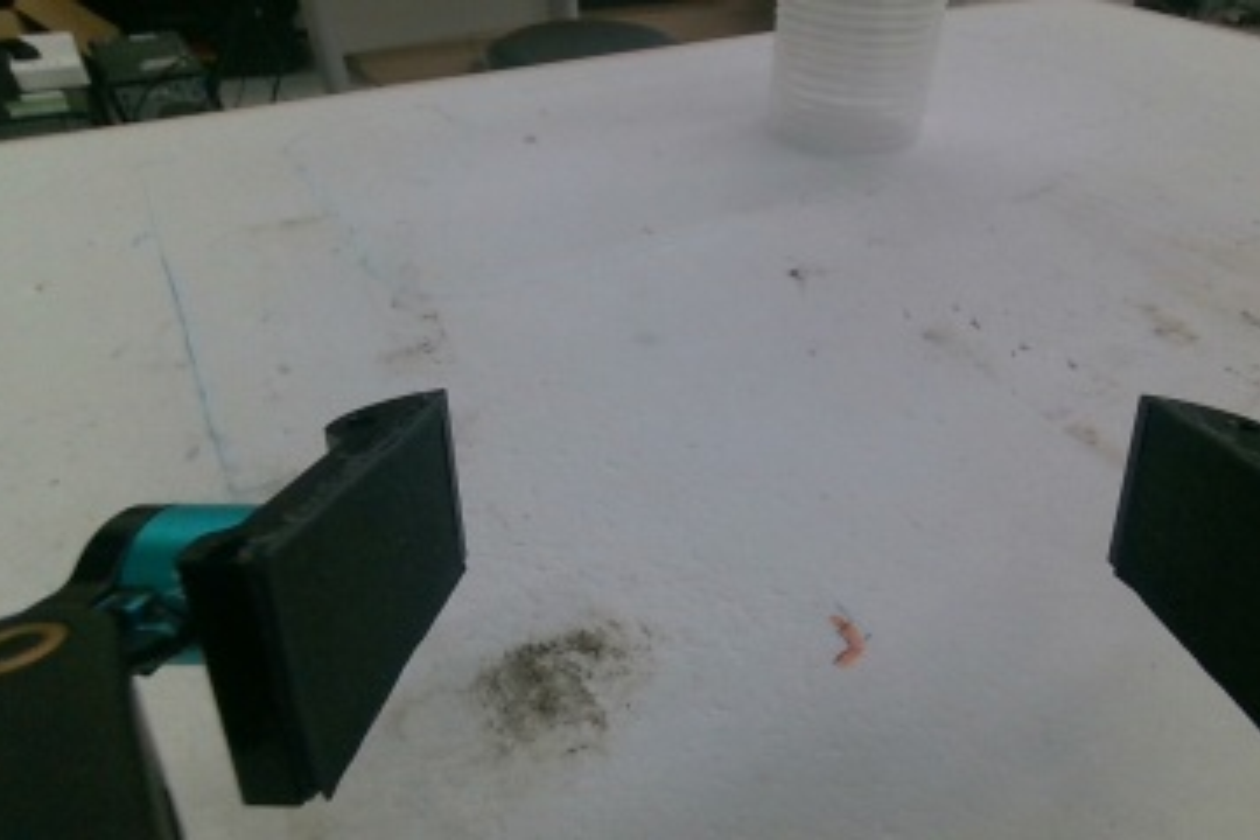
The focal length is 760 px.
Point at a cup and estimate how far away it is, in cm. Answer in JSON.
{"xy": [855, 43], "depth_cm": 30.1}
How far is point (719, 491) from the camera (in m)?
0.175
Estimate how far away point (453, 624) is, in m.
0.145
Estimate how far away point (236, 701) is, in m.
0.063
